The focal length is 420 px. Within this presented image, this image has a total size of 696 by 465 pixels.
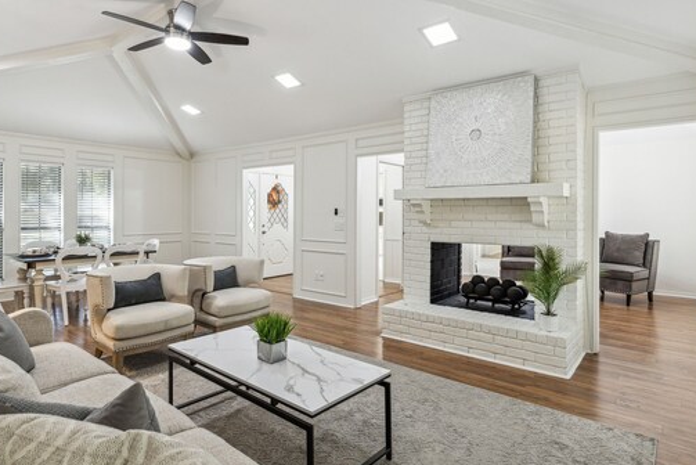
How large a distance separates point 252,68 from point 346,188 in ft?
6.46

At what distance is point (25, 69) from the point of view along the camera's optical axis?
434 centimetres

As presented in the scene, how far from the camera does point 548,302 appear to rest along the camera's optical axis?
369cm

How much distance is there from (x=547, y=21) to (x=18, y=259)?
5666 millimetres

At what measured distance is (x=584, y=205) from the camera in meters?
4.01

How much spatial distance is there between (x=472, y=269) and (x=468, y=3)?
527cm

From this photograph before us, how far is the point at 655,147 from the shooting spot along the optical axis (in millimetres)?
6757

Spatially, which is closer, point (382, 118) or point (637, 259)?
point (382, 118)

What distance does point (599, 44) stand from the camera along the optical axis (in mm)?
3198

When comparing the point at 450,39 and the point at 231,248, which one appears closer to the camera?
the point at 450,39

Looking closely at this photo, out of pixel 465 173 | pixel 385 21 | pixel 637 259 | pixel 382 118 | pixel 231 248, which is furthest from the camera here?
pixel 231 248

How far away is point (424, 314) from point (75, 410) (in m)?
3.38

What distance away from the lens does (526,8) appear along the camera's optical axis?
9.86 ft

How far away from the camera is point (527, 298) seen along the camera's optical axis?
464cm

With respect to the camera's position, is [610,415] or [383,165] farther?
[383,165]

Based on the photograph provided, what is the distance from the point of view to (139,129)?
6377 mm

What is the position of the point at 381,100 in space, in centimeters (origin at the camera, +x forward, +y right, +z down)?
(477, 37, -151)

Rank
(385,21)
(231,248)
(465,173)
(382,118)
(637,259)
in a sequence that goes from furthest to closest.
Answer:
1. (231,248)
2. (637,259)
3. (382,118)
4. (465,173)
5. (385,21)

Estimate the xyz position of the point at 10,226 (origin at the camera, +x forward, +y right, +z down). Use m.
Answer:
(5.70, -4.93, -0.09)

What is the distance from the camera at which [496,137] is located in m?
3.93

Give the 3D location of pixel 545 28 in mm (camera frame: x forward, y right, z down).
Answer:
(3115, 1423, -1485)

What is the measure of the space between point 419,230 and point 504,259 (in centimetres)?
228

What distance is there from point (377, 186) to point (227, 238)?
2.95 meters
